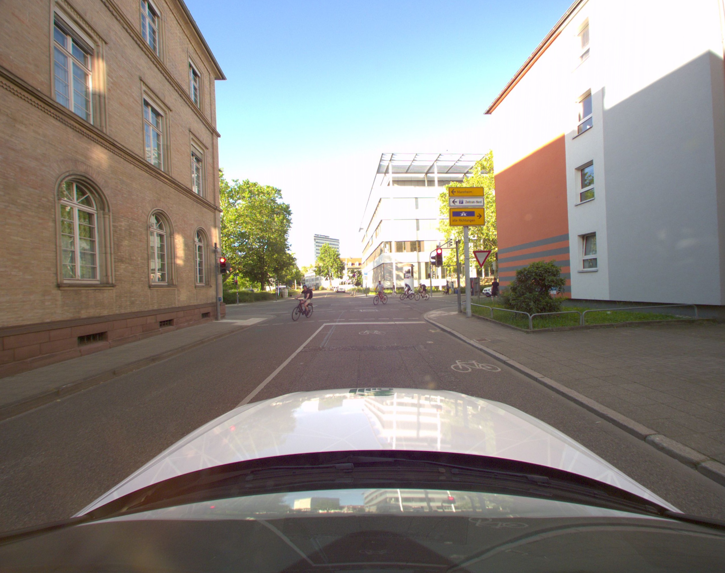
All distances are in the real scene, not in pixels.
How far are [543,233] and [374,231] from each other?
45688mm

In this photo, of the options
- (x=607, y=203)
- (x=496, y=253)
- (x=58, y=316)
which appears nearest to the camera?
(x=58, y=316)

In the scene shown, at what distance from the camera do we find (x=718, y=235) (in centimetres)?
723

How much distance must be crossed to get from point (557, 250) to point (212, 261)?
16.9 meters

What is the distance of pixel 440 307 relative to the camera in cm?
1754

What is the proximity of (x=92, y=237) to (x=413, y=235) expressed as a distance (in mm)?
43566

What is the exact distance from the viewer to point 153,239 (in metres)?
10.0

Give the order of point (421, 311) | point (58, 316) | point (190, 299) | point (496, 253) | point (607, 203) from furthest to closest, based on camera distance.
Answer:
point (496, 253)
point (421, 311)
point (190, 299)
point (607, 203)
point (58, 316)

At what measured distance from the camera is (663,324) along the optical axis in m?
7.45

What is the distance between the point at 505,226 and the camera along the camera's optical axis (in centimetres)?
1627

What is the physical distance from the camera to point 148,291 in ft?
30.7

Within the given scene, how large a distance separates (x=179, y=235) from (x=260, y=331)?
5278 mm

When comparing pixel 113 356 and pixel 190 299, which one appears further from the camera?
pixel 190 299

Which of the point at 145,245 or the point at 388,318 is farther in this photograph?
the point at 388,318

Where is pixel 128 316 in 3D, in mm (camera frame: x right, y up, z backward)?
(-7367, -946, -8365)

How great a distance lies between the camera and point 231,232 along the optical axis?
97.4ft

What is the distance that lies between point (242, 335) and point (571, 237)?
13989mm

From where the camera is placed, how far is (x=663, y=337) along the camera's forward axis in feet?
19.9

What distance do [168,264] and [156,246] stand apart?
0.79 metres

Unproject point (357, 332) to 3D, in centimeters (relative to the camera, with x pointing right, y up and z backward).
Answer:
(-32, -156, -895)

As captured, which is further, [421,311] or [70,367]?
[421,311]

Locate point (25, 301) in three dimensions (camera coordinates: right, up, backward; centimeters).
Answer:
(-716, -35, -568)

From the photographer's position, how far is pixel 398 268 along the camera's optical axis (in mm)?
47438
